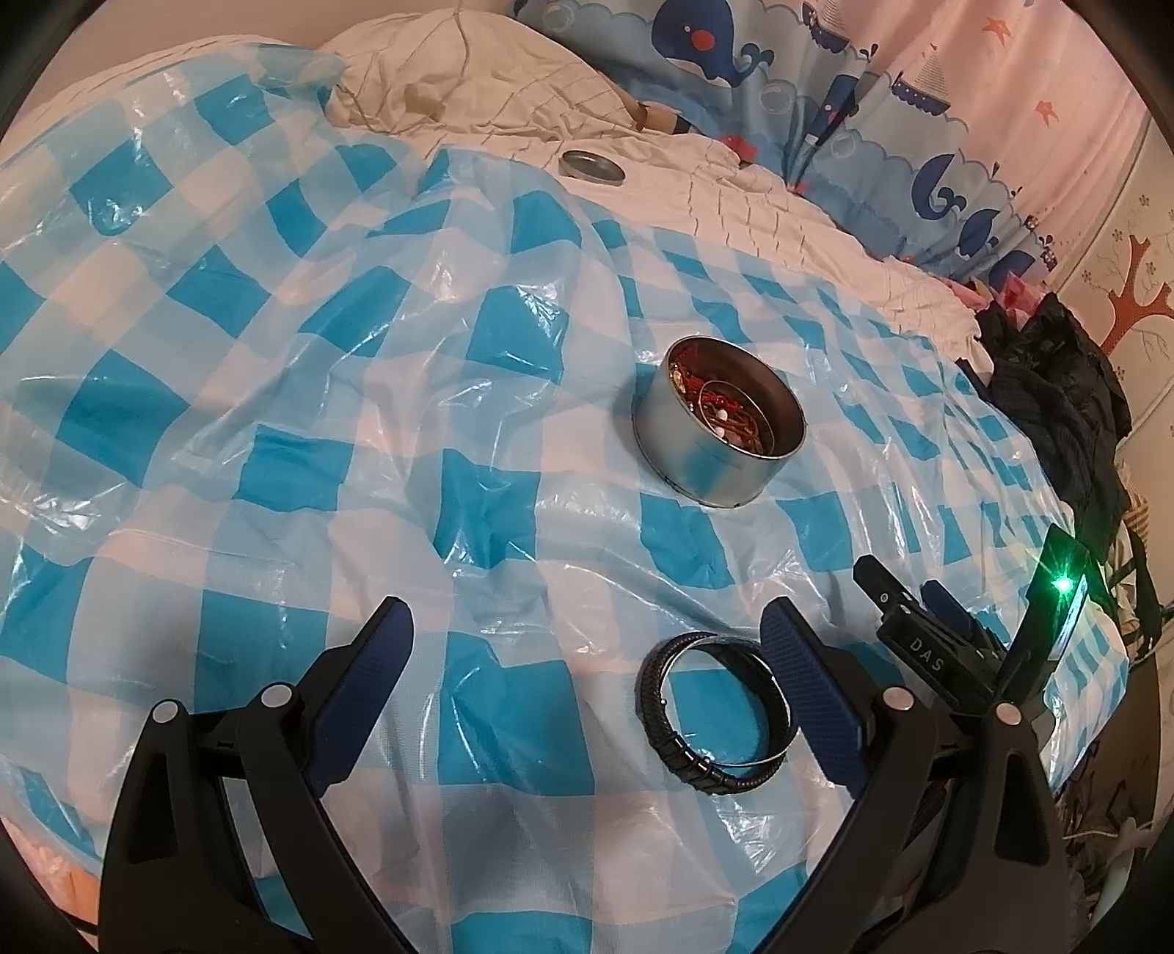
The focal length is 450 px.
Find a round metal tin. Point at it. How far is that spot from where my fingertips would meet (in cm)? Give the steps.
Where the fingertips would meet: pixel (582, 596), depth ≈ 13.1 cm
Round metal tin: pixel (679, 439), depth ≈ 23.7 cm
Ahead = object depth - fingertip depth = 23.7 - 13.1 = 10.6 cm
Right of the fingertips ≈ 5.1 cm
Down from the fingertips ≈ -5.6 cm
Distance = sqrt(ahead^2 + right^2 + down^2) = sqrt(10.6^2 + 5.1^2 + (-5.6)^2) = 13.0 cm
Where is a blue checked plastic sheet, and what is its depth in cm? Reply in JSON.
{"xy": [307, 372], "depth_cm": 19.6}
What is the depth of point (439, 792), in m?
0.113
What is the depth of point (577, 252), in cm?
27.5
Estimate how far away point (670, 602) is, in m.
0.208
